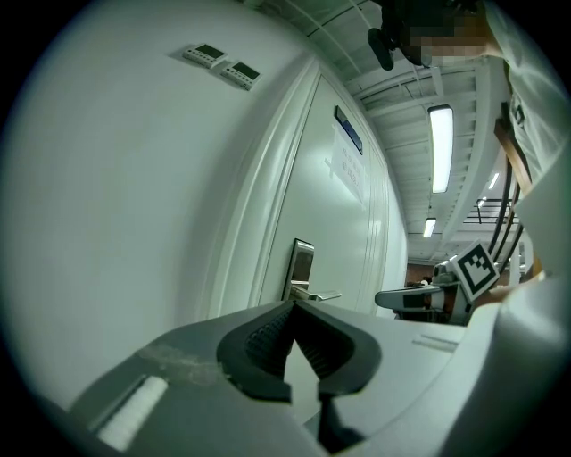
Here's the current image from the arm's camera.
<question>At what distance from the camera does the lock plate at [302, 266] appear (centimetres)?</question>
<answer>32.6 cm</answer>
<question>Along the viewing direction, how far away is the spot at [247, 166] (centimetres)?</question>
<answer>22.2 cm</answer>
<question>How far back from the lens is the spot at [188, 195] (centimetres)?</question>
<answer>17.2 cm</answer>
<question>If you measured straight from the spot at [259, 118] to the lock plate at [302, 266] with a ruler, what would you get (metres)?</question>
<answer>0.358 m</answer>
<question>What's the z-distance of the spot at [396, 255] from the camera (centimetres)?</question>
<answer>134.3 cm</answer>
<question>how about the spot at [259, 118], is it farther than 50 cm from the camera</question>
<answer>no</answer>
